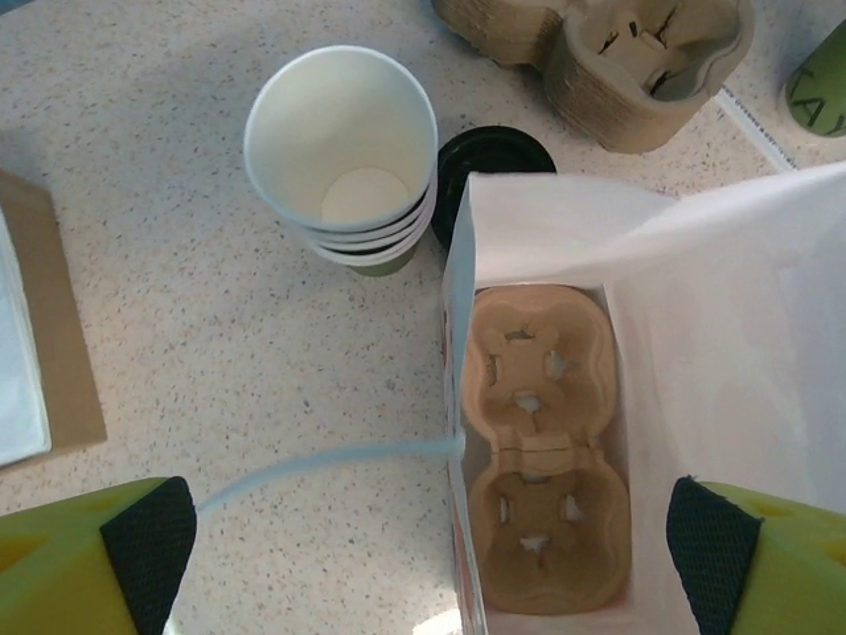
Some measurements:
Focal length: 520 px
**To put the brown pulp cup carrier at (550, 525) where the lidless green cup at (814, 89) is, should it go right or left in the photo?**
Right

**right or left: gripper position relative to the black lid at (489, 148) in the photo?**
Left

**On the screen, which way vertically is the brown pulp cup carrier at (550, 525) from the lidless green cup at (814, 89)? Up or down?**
Down

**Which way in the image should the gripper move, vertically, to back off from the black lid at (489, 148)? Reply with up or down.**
Down

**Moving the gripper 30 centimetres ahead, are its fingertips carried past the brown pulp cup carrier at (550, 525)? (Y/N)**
Y

